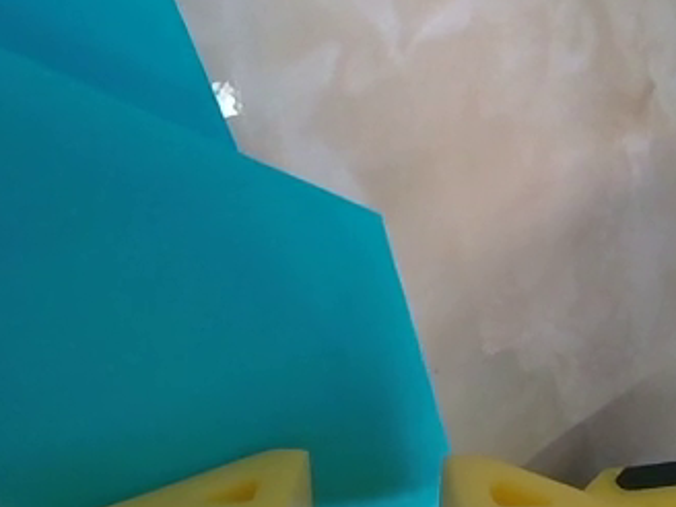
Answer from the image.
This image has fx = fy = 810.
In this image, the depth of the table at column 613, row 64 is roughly 159 mm.
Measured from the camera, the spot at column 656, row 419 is 190 mm away.
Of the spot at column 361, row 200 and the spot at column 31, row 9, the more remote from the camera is the spot at column 361, row 200.
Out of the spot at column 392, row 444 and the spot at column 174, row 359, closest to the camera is the spot at column 174, row 359.
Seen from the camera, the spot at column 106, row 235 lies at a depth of 77 mm.
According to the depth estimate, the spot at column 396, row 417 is 106 mm from the camera.
